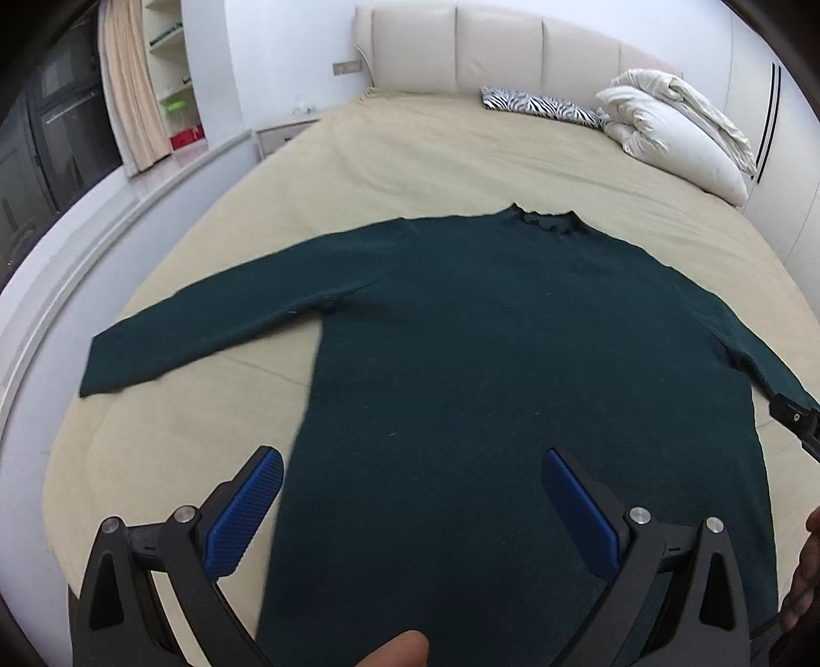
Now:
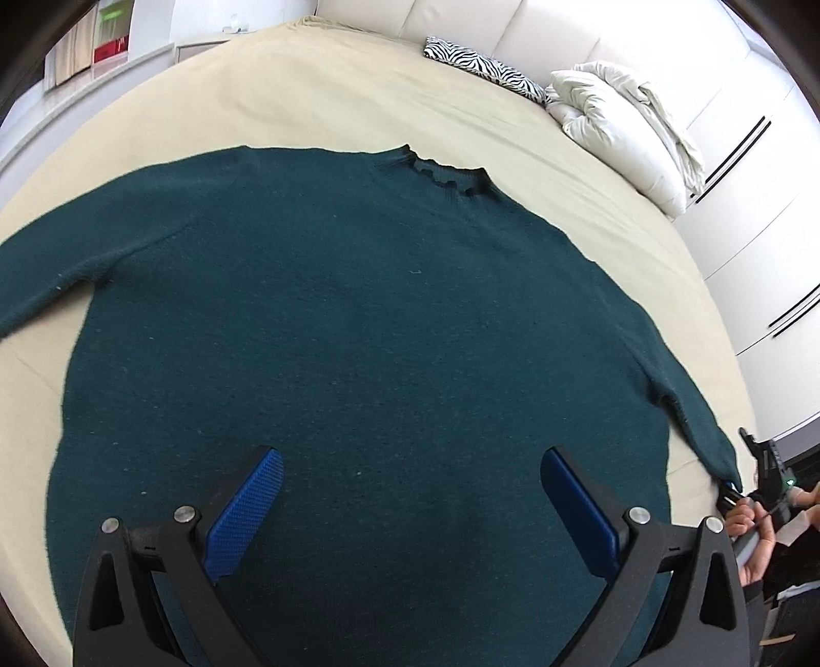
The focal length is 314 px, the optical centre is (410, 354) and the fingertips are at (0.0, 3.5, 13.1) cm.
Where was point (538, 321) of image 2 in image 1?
[633, 316]
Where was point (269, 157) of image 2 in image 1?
[422, 224]
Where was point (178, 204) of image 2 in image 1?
[371, 259]
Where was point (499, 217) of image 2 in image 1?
[592, 246]
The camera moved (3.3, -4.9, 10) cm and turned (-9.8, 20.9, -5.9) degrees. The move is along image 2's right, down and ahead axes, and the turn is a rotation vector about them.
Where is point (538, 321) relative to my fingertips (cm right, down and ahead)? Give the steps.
In image 1: (633, 316)
Lens distortion: too large to triangulate
Depth by eye ≈ 23.5 cm
Right of the camera ≈ 10.3 cm
Down from the camera ≈ -2.6 cm
Offset = (right, down, depth) - fingertips = (10.3, -2.6, 23.5) - (0.0, 3.5, 13.1) = (10.3, -6.1, 10.4) cm
Between the fingers? no
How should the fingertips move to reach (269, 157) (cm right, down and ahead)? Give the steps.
In image 1: (422, 224)
Lens distortion: too large to triangulate
Depth by eye ≈ 21.7 cm
Right of the camera ≈ -12.5 cm
Down from the camera ≈ -17.5 cm
Offset = (right, down, depth) - fingertips = (-12.5, -17.5, 21.7) - (0.0, 3.5, 13.1) = (-12.5, -21.0, 8.6) cm
Between the fingers? no
